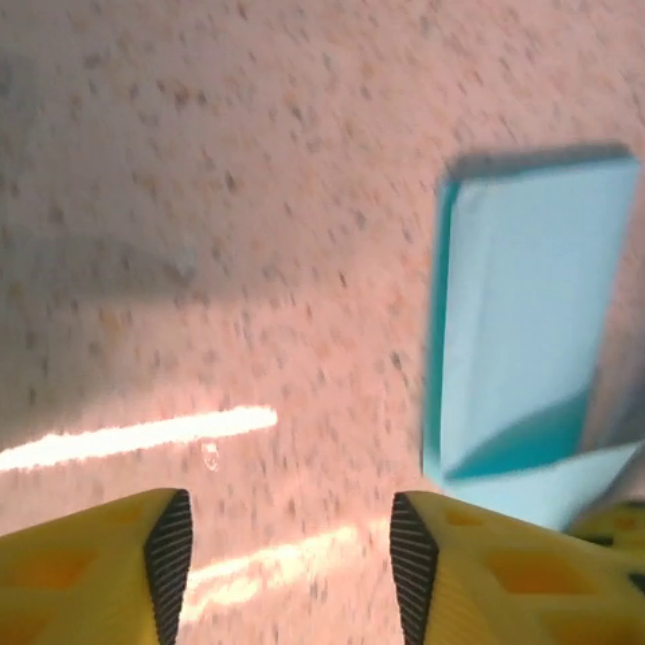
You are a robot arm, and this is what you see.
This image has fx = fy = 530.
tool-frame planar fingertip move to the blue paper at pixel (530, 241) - Right: 0.08 metres, up: 0.02 metres
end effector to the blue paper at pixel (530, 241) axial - 0.10 metres
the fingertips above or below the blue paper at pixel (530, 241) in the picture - Below
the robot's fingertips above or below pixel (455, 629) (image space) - Above
